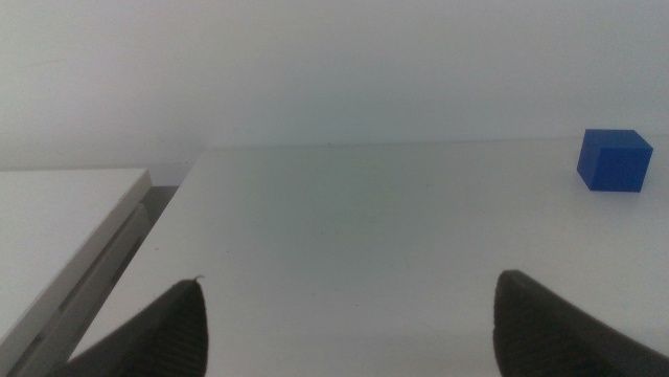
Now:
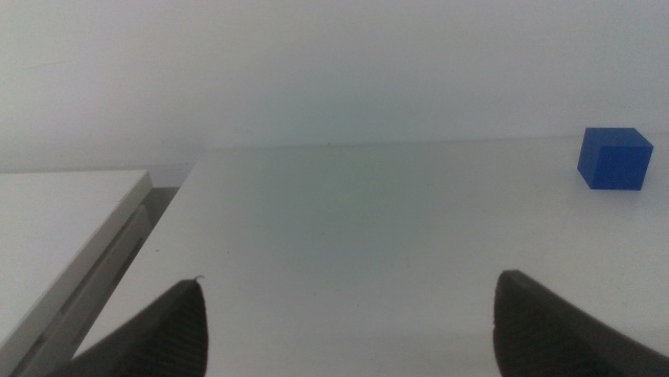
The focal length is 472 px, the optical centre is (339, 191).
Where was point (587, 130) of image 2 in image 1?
[588, 131]
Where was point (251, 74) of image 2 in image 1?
[251, 73]
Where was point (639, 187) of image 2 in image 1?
[638, 189]
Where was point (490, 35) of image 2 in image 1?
[491, 35]
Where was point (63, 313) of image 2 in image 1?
[61, 311]
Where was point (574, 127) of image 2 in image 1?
[574, 128]
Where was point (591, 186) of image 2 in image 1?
[590, 188]
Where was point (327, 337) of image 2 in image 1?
[327, 337]
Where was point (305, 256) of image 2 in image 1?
[305, 255]
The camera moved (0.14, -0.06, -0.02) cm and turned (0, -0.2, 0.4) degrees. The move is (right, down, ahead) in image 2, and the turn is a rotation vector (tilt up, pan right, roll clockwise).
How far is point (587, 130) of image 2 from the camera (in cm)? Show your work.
In image 1: (588, 131)
Lens distortion: small
Without the rotation = (588, 131) rotated by (0, 0.2, -0.4) degrees = (590, 129)
Parallax in x = 590 - 587 = 3 px, too small to triangulate
Depth ≈ 50.9 cm
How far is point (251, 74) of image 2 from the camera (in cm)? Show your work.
In image 1: (251, 73)
Lens distortion: small
Without the rotation = (251, 73) rotated by (0, 0.2, -0.4) degrees = (252, 74)
Parallax in x = 252 - 251 = 1 px, too small to triangulate
Depth ≈ 60.1 cm
